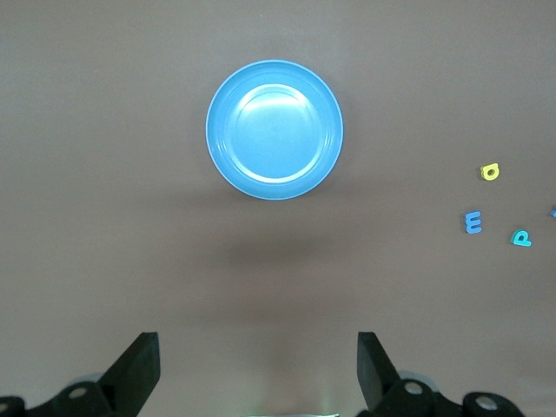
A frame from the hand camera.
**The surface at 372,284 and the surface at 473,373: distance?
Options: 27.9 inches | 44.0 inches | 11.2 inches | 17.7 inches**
11.2 inches

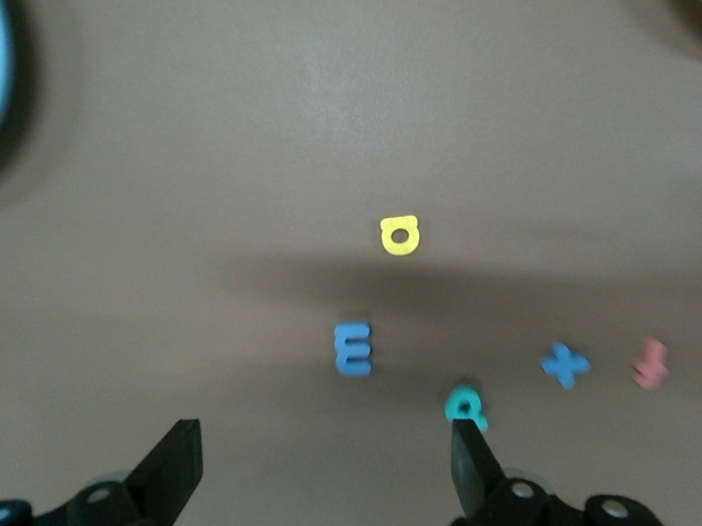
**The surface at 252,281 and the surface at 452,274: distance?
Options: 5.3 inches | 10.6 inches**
5.3 inches

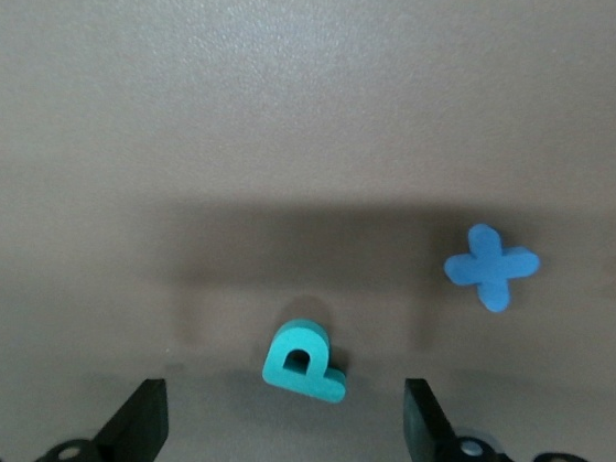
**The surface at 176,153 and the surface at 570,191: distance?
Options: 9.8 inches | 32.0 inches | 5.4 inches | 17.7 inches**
5.4 inches

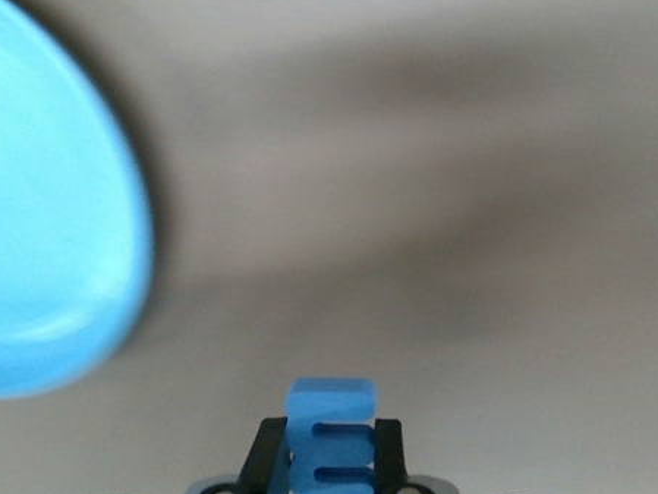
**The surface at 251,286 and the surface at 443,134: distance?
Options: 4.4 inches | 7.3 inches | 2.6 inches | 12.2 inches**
4.4 inches

